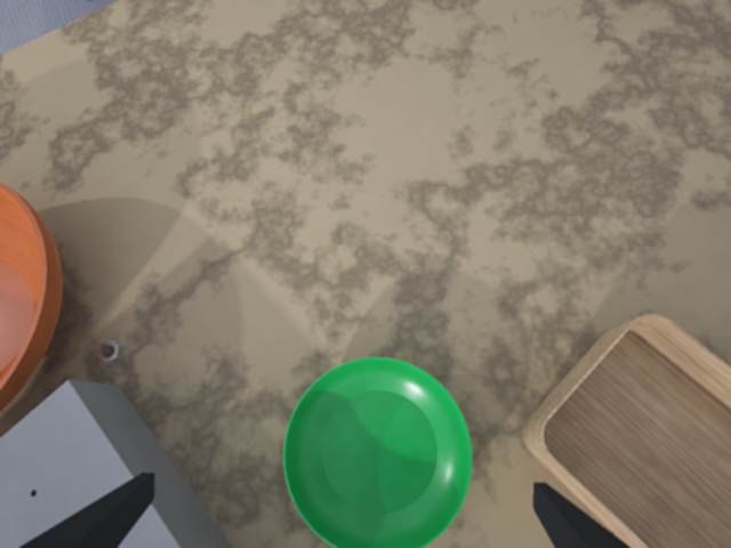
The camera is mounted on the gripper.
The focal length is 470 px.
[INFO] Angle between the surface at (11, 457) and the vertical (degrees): 90
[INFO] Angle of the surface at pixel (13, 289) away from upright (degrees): 90
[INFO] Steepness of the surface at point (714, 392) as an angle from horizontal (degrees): 88
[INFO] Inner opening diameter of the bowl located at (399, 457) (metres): 0.122
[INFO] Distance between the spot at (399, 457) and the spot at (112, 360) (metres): 0.237
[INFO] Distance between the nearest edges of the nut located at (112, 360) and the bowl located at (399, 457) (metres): 0.158
